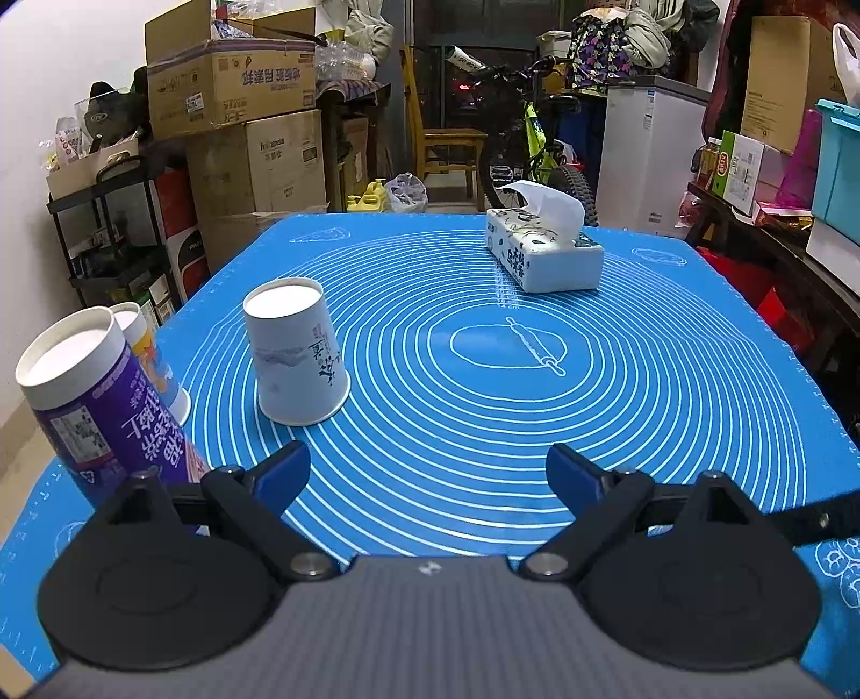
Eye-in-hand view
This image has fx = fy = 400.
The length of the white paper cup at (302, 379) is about 10 centimeters.
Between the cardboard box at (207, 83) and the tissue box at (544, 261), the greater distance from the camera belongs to the cardboard box.
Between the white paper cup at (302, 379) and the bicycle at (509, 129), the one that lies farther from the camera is the bicycle.
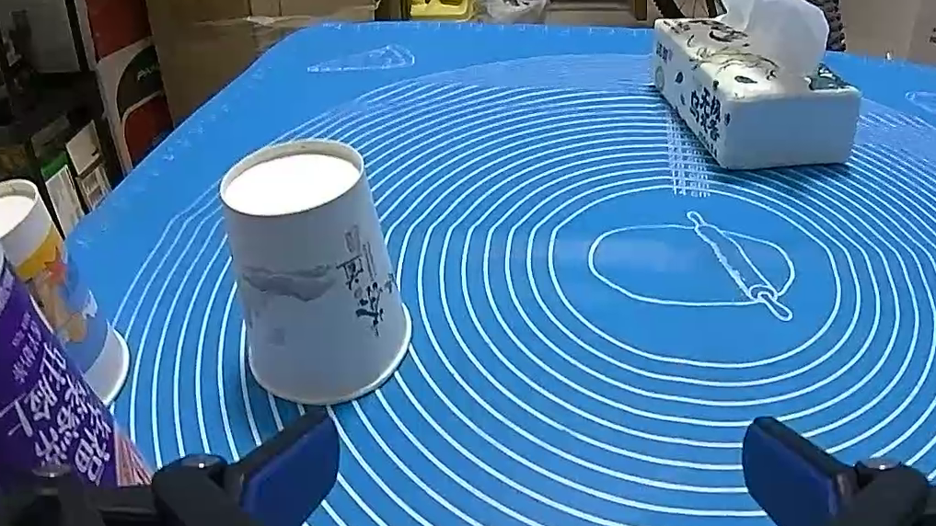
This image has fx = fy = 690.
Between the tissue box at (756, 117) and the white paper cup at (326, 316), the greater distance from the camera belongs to the tissue box.
